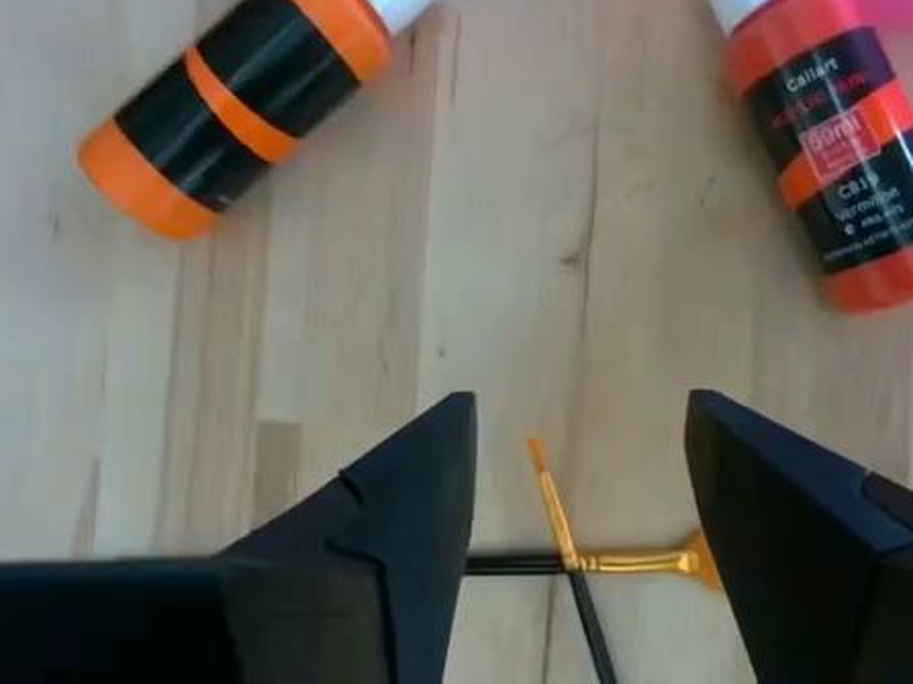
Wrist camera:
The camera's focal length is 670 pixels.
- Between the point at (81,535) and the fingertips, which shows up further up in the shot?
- In the shot, the fingertips appear further up.
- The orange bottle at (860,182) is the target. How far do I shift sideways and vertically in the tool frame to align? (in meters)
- Go 0.064 meters right and 0.030 meters up.
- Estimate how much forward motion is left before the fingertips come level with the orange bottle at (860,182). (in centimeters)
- Around 5.5 centimeters forward.
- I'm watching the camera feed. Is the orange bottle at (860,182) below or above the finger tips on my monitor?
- The orange bottle at (860,182) appears above the finger tips in the picture.
